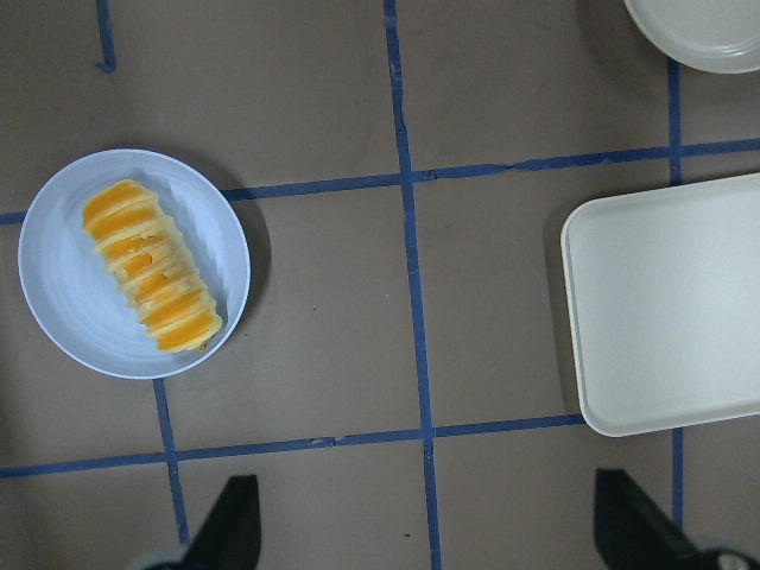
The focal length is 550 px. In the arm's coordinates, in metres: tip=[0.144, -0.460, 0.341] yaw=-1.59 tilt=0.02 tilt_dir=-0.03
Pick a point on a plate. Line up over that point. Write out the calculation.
Plate: at (77, 305)
Going straight down, the gripper lands at: (396, 313)
Gap right in the image ~ -0.291 m
Gap up in the image ~ 0.013 m
Image right, in the arm's axes = (cos(yaw), sin(yaw)) = (cos(-1.59), sin(-1.59)) = (-0.019, -1.000)
Image up, in the arm's axes = (-sin(yaw), cos(yaw)) = (1.000, -0.019)
Move = gap right * image right + gap up * image up = -0.291 * (-0.019, -1.000) + 0.013 * (1.000, -0.019) = (0.019, 0.291) m
Target = tip + move = (0.144, -0.460) + (0.019, 0.291) = (0.163, -0.169) m
Distance to move = sqrt(0.019**2 + 0.291**2) = 0.292 m
Lined up already (within 0.02 m)? 0.292 >= 0.02, so no
